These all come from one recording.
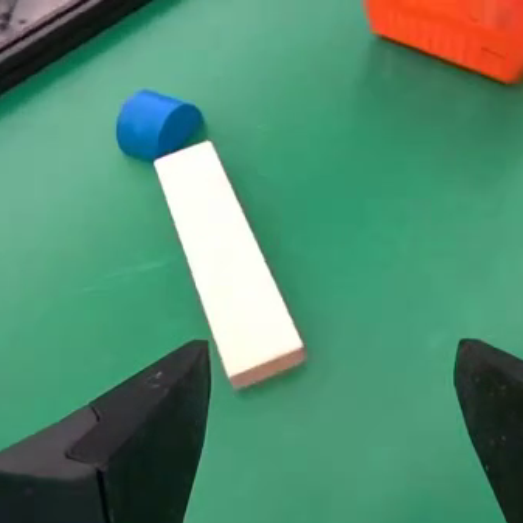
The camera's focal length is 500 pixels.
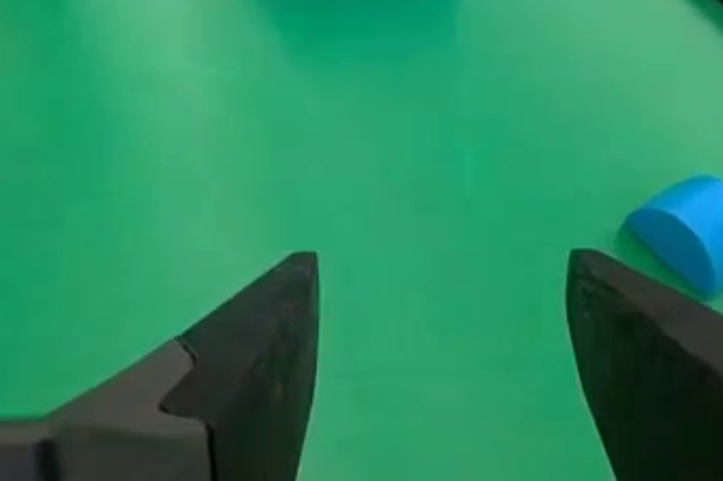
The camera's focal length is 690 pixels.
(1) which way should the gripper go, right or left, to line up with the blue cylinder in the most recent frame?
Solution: right
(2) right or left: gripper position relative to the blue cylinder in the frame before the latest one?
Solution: right
